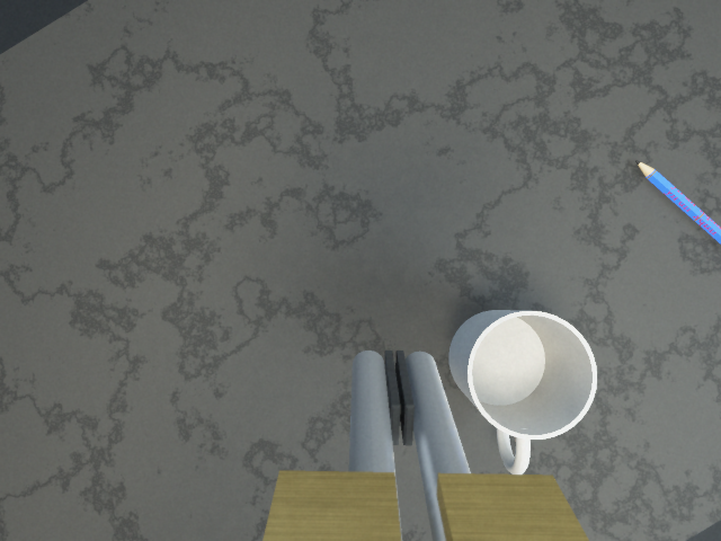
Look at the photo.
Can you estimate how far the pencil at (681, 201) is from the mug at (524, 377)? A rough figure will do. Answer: 207 mm.
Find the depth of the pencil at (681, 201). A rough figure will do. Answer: 431 mm.
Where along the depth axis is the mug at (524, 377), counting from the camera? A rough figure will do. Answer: 434 mm.
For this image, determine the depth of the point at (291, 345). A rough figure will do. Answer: 451 mm.
